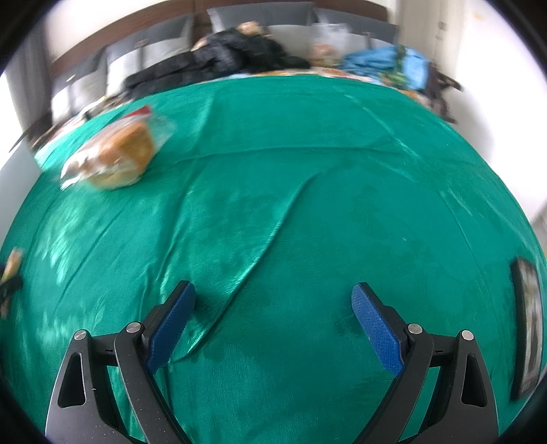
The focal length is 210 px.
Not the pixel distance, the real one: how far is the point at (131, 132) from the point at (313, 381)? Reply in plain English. The straight-line distance between the point at (131, 132) and the point at (313, 381) is 25 cm.
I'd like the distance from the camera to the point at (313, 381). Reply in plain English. The point at (313, 381) is at a depth of 9 cm.
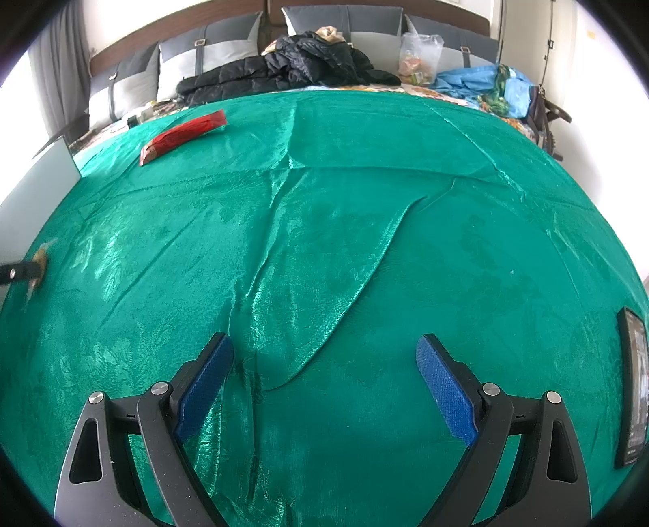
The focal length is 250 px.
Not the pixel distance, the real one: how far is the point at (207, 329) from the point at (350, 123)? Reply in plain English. The straight-line distance between the point at (207, 329) and the point at (350, 123) is 28 cm.
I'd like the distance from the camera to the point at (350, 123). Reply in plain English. The point at (350, 123) is at a depth of 28 cm.
